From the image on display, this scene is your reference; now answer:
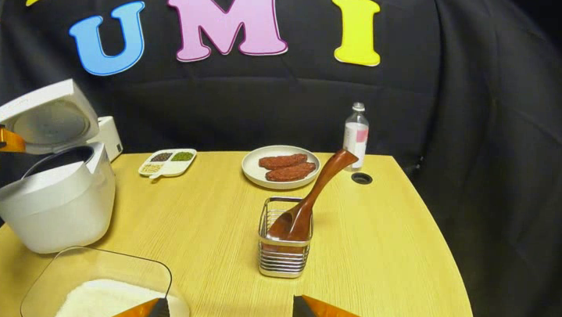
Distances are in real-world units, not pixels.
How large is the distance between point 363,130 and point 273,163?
26.6 centimetres

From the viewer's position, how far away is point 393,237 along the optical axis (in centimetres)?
45.1

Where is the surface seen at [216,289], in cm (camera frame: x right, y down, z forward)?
(-9.2, 23.0, 33.1)

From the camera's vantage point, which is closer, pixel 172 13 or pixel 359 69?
pixel 172 13

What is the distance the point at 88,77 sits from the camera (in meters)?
0.678

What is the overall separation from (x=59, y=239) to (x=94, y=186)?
14.2 cm

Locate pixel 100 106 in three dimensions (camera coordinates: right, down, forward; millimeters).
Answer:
(-655, -254, 750)

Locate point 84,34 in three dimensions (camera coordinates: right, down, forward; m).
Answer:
(-0.643, -0.563, 0.580)

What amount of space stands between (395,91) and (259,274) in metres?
0.855

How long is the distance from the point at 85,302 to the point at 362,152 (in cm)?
73.7

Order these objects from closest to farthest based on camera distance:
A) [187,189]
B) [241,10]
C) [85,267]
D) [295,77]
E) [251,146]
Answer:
[85,267] < [187,189] < [241,10] < [295,77] < [251,146]

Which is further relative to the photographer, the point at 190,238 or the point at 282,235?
the point at 190,238

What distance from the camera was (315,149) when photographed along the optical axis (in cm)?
94.6

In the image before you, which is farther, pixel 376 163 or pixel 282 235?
pixel 376 163

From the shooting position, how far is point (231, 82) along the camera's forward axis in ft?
2.598

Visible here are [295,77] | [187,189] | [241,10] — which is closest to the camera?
[187,189]

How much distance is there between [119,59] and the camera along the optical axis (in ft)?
2.213

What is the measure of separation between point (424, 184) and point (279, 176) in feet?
2.414

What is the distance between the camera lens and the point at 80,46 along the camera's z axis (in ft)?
1.980

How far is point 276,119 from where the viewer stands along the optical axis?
34.46 inches

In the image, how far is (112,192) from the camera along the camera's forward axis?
18.64 inches

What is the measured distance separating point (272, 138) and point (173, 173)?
0.397m

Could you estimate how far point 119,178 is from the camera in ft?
2.076
